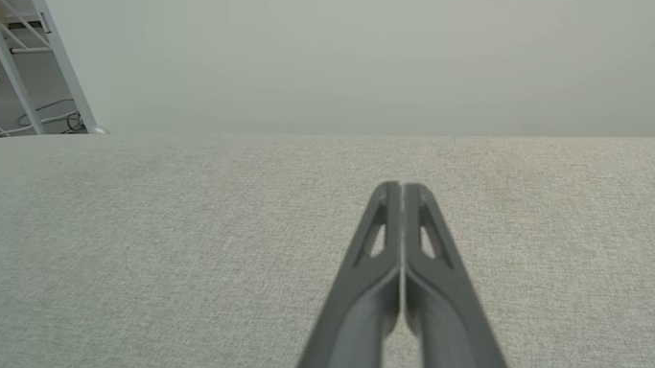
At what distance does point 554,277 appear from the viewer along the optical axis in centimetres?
27.7

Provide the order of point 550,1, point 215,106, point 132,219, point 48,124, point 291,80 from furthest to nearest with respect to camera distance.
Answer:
point 48,124
point 215,106
point 291,80
point 550,1
point 132,219

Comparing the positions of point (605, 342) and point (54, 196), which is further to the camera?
point (54, 196)

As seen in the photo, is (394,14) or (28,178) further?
(394,14)

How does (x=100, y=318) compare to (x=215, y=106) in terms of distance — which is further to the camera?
(x=215, y=106)

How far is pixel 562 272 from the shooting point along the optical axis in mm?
280

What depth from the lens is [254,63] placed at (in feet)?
2.477

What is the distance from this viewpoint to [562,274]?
0.914 ft

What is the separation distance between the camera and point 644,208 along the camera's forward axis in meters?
0.321

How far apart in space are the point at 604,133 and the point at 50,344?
2.254 ft

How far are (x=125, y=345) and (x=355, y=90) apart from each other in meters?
0.522

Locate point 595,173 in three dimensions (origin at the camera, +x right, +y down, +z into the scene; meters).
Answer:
(0.222, -0.008, 0.370)

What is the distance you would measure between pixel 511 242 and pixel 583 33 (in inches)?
16.59

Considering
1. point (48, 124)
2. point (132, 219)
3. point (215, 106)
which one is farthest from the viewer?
point (48, 124)

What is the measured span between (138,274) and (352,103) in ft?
1.557

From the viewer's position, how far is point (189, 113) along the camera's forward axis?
852mm

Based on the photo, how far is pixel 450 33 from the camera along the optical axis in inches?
24.90

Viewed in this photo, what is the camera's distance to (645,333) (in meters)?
0.236

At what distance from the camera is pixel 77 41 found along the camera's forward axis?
836mm

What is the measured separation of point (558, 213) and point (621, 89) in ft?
1.300

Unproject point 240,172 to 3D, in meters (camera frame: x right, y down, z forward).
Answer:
(-0.079, -0.011, 0.444)

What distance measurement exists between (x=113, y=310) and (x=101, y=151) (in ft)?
0.893

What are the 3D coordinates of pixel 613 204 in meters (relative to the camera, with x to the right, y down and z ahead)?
(0.212, 0.016, 0.330)
